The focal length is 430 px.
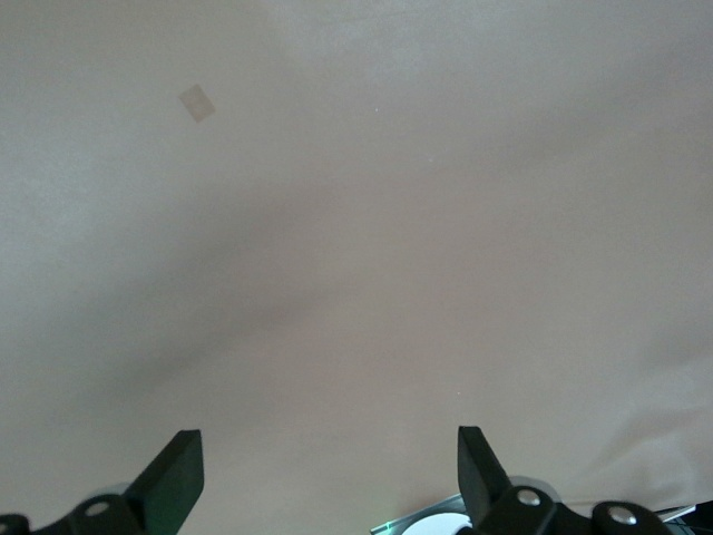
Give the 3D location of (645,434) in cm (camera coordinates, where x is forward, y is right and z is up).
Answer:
(66.9, 44.6, -25.3)

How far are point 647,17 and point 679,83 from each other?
0.081 metres

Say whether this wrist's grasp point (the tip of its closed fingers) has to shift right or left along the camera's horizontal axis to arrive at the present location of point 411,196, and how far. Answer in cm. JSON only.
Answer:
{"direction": "right", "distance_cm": 6.8}

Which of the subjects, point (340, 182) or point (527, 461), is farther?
point (527, 461)

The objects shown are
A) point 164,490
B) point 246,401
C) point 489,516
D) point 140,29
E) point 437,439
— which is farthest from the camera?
point 437,439

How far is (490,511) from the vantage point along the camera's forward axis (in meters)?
0.105

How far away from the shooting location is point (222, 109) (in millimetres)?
429

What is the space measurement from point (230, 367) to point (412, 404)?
0.822 ft

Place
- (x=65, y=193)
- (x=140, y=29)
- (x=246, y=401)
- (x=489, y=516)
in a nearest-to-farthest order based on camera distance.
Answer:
(x=489, y=516) < (x=140, y=29) < (x=65, y=193) < (x=246, y=401)

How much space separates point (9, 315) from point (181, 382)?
0.665 ft

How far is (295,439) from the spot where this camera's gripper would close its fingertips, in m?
0.472

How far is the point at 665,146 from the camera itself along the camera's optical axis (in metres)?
0.492

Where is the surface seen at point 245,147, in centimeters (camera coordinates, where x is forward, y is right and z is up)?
(44.5, -11.8, 12.9)

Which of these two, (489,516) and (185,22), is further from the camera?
(185,22)

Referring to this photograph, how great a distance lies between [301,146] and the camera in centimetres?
45.1

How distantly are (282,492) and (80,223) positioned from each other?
1.488ft

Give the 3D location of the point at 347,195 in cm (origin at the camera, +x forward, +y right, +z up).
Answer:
(47.6, -1.4, 8.4)

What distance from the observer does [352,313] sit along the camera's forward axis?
533 mm

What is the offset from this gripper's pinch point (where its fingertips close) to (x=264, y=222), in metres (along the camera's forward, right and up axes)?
(0.313, -0.095, 0.117)

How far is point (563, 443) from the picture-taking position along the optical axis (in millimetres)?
657

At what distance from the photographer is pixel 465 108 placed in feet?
1.485

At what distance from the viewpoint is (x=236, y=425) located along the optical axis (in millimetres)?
577

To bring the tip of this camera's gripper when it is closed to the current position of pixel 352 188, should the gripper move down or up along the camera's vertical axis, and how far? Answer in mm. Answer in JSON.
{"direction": "up", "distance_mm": 154}

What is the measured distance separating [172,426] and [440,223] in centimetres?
43.4

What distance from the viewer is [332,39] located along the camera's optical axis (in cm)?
41.5

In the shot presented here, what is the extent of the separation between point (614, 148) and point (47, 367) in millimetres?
713
